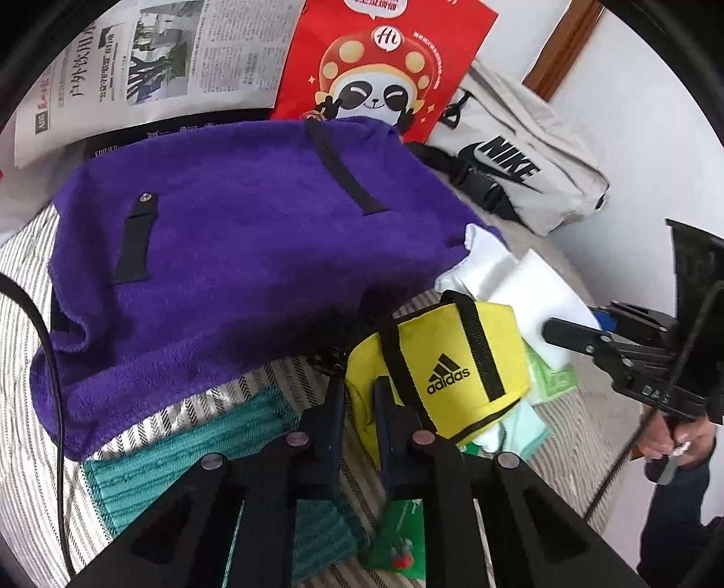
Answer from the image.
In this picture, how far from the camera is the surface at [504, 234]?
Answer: around 33.0 cm
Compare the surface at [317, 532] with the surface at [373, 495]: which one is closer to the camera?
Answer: the surface at [317, 532]
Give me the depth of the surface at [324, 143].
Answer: around 24.5 cm
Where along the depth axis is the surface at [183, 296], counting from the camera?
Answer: around 13.9 cm
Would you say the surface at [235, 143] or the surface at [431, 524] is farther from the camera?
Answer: the surface at [235, 143]
